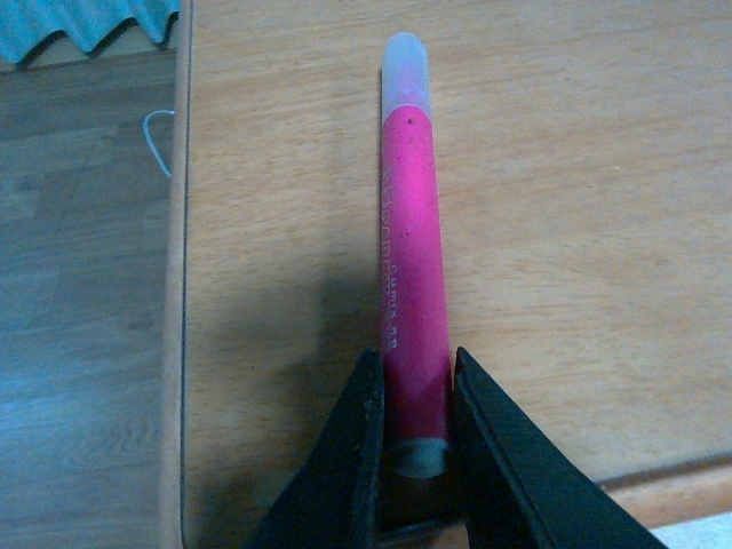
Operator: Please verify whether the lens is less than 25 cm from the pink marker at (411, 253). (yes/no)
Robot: yes
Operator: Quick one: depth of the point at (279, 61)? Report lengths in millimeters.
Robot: 171 mm, roughly.
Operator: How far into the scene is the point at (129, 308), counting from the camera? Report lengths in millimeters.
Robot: About 704 mm from the camera.
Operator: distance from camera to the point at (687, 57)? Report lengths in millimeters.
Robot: Roughly 163 mm from the viewpoint.
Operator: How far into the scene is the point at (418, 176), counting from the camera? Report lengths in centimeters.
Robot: I'd say 11.8 cm.
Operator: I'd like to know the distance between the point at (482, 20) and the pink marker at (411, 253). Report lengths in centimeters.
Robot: It comes to 12.6 cm.
